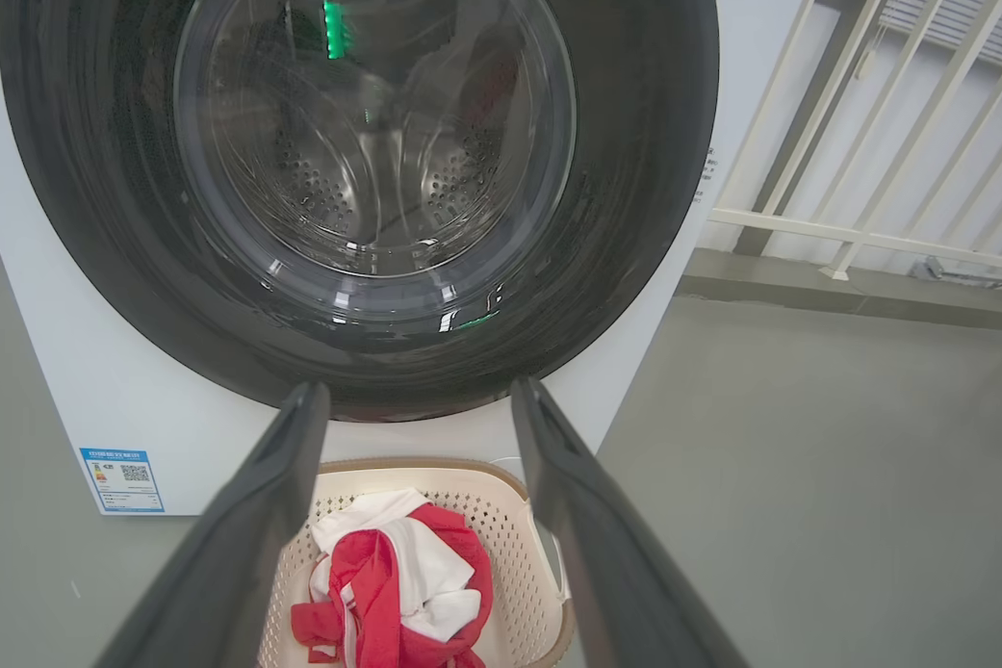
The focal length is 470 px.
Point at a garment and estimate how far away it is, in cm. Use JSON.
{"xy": [372, 594], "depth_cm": 42.4}
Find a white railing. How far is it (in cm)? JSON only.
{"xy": [890, 223], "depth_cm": 144.5}
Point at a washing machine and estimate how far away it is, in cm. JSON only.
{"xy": [471, 245], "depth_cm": 43.6}
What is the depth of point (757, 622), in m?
0.600
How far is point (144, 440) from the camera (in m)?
0.501
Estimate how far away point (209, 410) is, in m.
0.485
